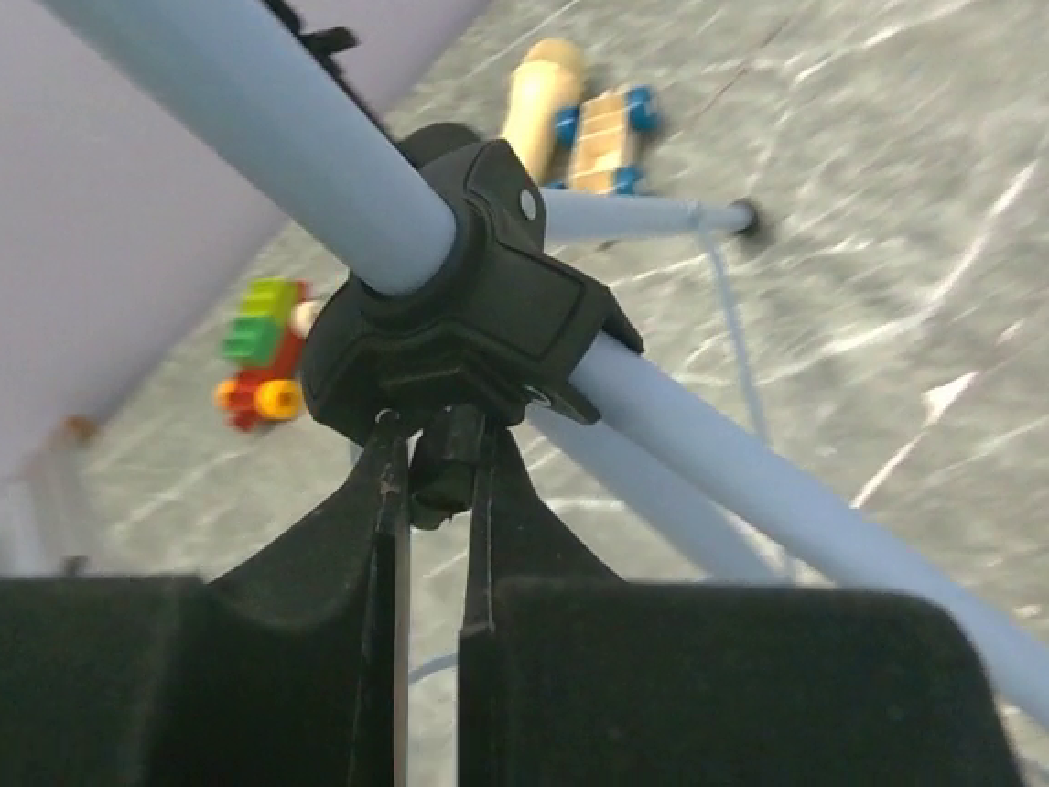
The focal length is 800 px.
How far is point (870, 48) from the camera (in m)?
0.450
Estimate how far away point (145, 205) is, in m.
0.655
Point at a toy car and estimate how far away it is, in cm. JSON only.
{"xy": [599, 129], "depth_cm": 50.2}
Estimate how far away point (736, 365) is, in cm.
39.7
